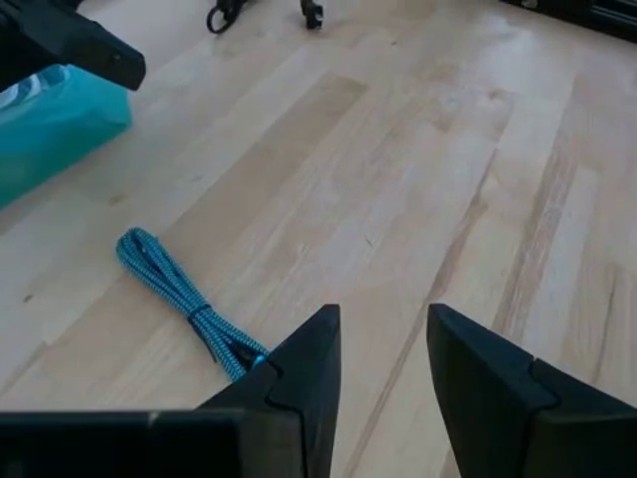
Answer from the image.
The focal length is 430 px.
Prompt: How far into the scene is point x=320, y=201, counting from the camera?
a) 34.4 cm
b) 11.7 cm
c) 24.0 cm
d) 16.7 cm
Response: a) 34.4 cm

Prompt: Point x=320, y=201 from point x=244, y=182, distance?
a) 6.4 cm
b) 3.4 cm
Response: a) 6.4 cm

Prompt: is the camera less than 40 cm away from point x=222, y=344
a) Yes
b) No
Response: a) Yes

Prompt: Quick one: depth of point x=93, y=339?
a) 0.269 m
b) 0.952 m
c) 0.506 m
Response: a) 0.269 m

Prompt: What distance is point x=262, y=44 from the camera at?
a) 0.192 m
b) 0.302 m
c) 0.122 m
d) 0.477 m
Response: d) 0.477 m

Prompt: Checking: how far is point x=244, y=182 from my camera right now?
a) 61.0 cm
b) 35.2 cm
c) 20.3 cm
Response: b) 35.2 cm

